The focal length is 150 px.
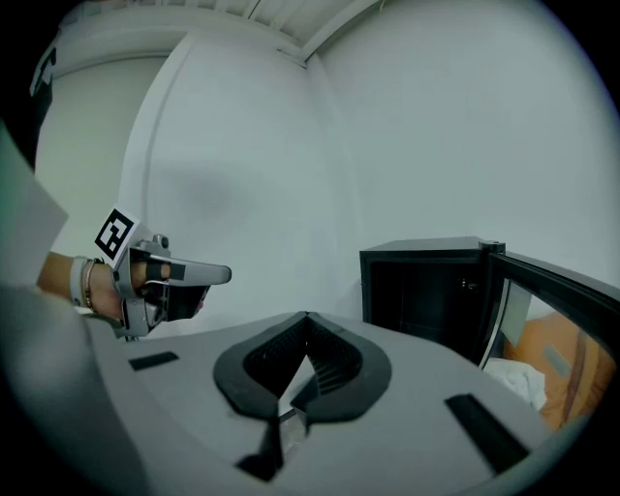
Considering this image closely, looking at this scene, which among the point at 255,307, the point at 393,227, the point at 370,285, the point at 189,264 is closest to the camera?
the point at 189,264

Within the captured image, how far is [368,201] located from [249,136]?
2.302 ft

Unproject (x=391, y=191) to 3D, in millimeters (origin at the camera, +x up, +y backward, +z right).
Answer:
(263, -660, 418)

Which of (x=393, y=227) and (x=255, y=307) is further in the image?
(x=393, y=227)

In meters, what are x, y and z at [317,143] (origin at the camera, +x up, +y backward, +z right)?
(0.659, -0.858, 0.052)

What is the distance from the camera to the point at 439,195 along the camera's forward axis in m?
0.498

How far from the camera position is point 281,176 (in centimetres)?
68.9

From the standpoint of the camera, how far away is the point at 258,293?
23.10 inches

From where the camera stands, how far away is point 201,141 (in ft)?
1.465

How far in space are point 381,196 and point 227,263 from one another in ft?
2.598

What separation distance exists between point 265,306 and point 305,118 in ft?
3.787

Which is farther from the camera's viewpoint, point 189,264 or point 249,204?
point 249,204

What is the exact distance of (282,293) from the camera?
0.660 meters

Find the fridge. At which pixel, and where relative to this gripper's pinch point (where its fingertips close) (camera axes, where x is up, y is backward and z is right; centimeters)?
(426,291), offset (-16.2, -42.4, 53.1)

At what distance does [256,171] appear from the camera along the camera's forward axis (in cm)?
60.7

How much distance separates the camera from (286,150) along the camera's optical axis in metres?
0.710

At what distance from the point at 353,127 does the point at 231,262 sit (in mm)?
997

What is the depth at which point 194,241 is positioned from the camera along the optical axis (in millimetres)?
444
